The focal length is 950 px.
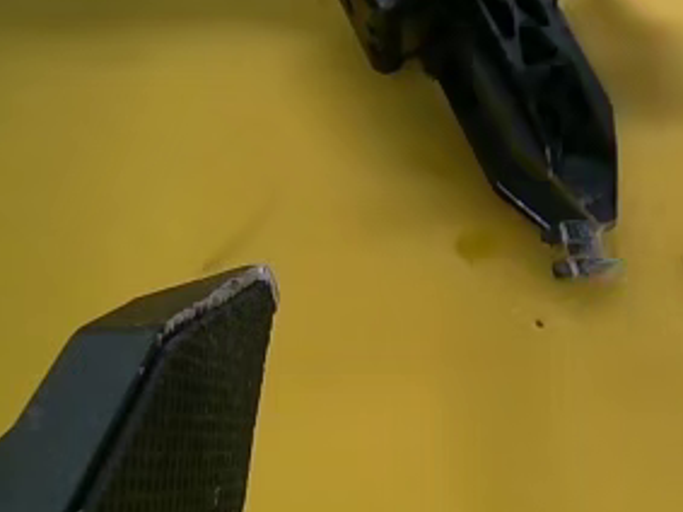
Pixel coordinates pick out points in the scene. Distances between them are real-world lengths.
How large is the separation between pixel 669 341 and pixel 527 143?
0.061 metres

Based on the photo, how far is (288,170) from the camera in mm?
258

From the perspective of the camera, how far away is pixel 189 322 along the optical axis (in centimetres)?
8.5

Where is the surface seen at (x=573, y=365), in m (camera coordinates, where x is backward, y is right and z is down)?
(-0.224, 0.055, 0.026)

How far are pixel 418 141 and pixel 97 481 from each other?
20.8cm

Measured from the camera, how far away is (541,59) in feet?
0.745

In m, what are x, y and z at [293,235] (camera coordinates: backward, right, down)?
(-0.244, -0.011, -0.005)

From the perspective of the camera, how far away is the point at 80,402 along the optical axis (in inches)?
2.87

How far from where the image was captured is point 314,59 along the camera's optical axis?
286mm

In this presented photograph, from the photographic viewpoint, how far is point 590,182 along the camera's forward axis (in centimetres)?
22.4

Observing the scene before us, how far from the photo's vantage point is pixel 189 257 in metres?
0.239

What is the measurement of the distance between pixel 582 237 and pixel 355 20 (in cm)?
8.6

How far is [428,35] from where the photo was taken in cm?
25.4

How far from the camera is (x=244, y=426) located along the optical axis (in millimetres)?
98

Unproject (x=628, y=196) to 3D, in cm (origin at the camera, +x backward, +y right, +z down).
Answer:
(-25.7, 8.0, -1.6)
